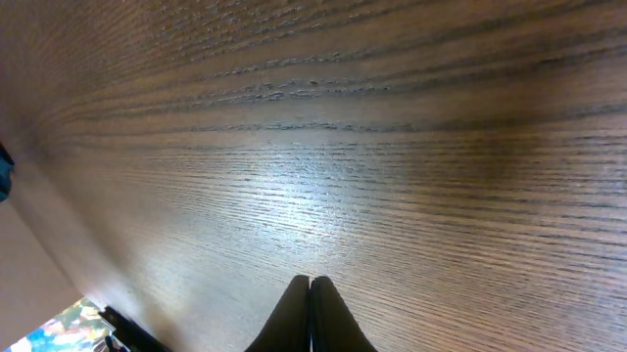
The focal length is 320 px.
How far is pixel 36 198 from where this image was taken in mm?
506

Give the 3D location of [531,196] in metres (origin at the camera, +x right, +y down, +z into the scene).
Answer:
(0.051, 0.005, 0.073)

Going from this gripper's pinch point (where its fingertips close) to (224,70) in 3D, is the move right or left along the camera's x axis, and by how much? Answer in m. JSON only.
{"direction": "left", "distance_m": 0.031}

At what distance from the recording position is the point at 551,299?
3.24 inches

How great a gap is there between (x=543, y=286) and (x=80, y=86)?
9.84 inches

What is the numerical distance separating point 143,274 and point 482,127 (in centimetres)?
34.6

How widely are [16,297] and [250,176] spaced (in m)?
1.01

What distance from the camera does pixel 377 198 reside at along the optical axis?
101 mm

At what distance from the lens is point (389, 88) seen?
8.1 cm

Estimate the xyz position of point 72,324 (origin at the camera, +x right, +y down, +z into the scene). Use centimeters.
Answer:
(-123.0, 77.5, 162.9)

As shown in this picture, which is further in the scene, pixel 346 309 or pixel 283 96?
pixel 283 96

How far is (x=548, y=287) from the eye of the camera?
81 mm

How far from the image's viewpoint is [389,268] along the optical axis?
112mm

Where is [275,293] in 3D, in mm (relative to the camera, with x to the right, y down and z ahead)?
(-19, 64, 171)

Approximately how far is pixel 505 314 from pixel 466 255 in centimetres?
2.2

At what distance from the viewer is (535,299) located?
85mm

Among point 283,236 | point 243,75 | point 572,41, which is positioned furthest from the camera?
point 283,236

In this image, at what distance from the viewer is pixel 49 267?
2.722 feet

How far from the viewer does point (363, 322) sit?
5.34 inches

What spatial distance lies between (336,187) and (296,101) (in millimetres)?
32

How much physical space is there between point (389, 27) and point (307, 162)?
5.2cm

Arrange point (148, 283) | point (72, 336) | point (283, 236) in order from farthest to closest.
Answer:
1. point (72, 336)
2. point (148, 283)
3. point (283, 236)

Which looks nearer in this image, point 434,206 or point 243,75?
point 434,206

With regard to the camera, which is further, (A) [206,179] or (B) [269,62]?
(A) [206,179]

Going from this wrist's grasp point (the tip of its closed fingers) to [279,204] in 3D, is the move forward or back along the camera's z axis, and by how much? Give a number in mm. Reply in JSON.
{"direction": "forward", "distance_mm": 37}

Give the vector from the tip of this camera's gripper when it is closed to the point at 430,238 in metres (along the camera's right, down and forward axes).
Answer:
(0.036, -0.016, 0.001)

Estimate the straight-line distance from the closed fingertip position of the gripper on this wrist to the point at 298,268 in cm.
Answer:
5.2
